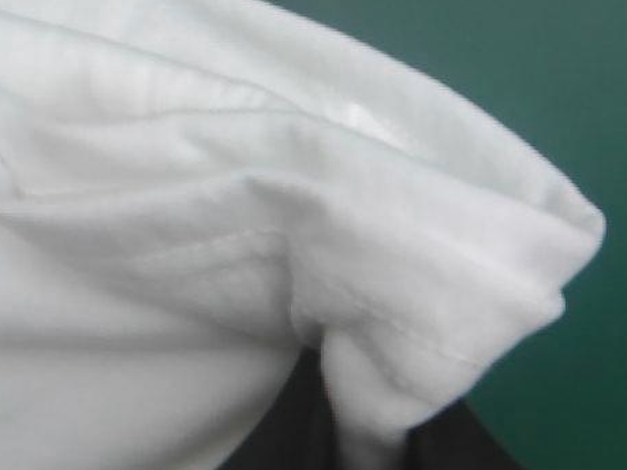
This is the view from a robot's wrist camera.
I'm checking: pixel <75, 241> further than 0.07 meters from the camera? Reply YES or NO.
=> YES
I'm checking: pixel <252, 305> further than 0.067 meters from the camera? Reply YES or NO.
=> YES
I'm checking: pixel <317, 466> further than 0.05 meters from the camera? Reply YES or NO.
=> YES
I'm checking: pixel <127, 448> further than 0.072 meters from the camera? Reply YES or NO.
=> YES
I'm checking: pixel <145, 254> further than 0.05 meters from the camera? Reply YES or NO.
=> YES
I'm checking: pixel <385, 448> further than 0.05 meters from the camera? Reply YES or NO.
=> YES
